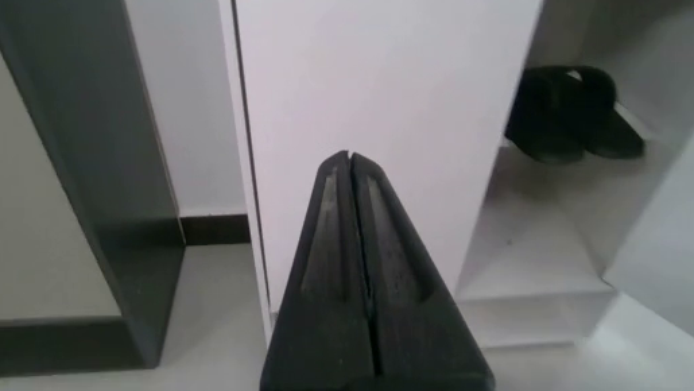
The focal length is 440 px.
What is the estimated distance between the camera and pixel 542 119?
1.794ft

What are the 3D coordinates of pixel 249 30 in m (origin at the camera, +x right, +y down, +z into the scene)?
(-0.079, -0.134, 0.347)

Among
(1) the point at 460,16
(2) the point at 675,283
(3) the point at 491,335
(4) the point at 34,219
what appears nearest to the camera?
(1) the point at 460,16

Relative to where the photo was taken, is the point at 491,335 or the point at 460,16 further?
the point at 491,335

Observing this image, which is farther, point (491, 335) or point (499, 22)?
point (491, 335)

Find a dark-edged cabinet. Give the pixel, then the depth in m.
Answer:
(73, 140), 0.427 m

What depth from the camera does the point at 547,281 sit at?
63.7 cm

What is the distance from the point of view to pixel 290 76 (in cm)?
37.4

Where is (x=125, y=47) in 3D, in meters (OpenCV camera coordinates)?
(-0.302, -0.201, 0.568)

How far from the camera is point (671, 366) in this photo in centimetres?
70.5

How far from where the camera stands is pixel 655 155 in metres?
0.548

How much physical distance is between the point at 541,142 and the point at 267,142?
31.2 centimetres

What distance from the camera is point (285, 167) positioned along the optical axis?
1.419ft

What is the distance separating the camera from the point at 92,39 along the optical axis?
472 mm

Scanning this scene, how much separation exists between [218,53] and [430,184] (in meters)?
0.372

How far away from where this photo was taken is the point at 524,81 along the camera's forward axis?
0.607 meters

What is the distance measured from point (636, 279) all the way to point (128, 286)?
0.666m

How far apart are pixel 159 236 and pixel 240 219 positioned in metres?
0.165
